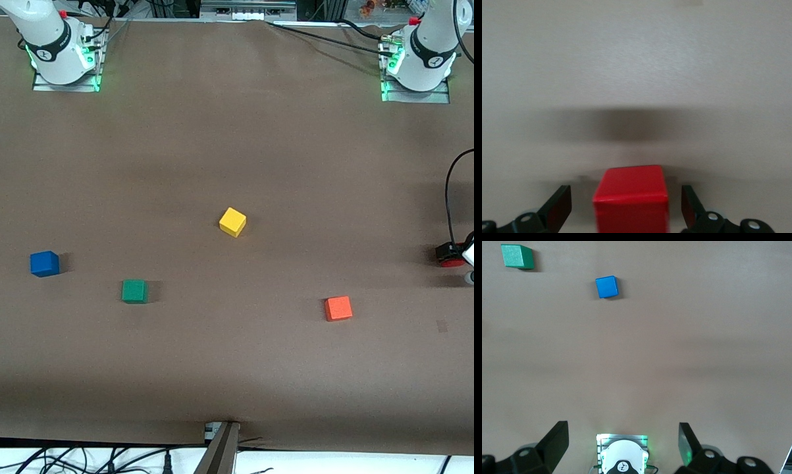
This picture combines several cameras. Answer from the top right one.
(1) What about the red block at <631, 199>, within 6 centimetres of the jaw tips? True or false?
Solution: True
